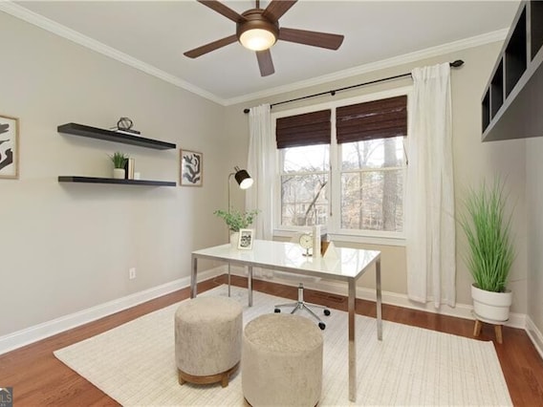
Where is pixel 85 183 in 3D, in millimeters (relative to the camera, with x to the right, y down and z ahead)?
(-1838, -193, 2664)

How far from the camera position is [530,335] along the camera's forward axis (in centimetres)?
248

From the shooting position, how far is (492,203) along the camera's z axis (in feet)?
8.35

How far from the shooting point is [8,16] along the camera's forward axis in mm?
2137

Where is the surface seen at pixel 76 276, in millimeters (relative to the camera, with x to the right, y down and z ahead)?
(-1884, 704, 2593)

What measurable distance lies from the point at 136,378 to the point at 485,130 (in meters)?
3.19

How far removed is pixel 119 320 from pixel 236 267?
76.9 inches

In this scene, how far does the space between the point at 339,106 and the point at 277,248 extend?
2.04 meters

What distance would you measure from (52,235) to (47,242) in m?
0.07

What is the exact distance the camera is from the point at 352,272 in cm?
181

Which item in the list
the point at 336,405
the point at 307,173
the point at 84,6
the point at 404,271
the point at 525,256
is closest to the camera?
the point at 336,405

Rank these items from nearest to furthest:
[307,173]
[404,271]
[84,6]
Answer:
1. [84,6]
2. [404,271]
3. [307,173]

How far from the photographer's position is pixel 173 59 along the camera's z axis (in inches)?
123

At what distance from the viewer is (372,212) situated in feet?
11.2

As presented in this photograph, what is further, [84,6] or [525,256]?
[525,256]

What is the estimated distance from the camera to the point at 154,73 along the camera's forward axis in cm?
331

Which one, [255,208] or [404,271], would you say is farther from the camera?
[255,208]

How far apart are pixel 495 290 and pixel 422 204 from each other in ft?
3.14

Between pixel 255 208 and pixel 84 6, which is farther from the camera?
pixel 255 208

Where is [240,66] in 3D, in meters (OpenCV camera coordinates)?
(-0.38, -1.64, 3.31)

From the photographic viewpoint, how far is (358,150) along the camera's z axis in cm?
349

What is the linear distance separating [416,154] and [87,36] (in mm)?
3509

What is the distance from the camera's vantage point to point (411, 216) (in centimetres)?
303
